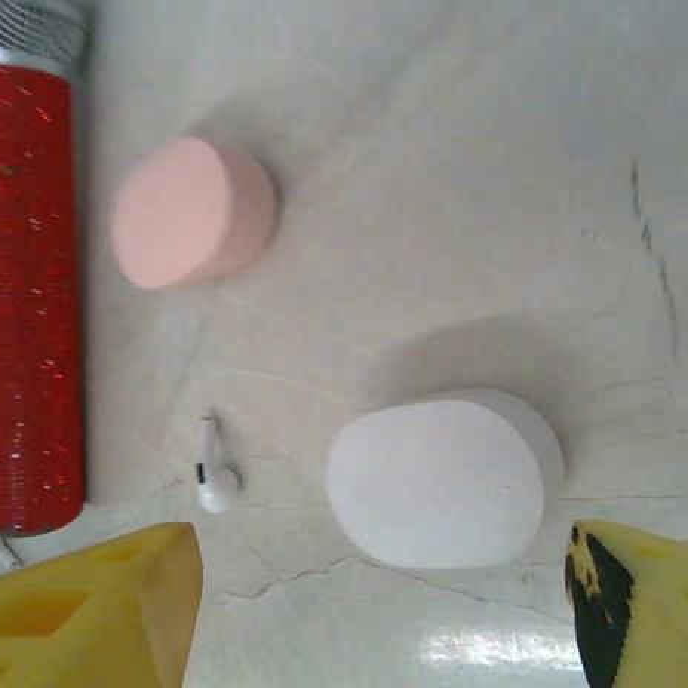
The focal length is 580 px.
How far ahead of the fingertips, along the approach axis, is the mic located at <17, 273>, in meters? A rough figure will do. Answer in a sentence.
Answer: To be level with the mic located at <17, 273>, the gripper must still advance 0.14 meters.
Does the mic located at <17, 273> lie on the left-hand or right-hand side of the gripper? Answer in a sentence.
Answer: Horizontally, the mic located at <17, 273> is offset from the gripper to the left.
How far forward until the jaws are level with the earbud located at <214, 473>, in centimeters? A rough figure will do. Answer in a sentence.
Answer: The approach-axis offset between the TCP and the earbud located at <214, 473> is 9 centimeters.
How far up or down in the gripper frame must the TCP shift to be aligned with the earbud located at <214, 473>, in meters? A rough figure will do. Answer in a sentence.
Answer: The gripper's vertical error to the earbud located at <214, 473>, expressed in its own frame, is 0.06 meters down.
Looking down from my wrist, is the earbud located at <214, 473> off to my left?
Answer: yes
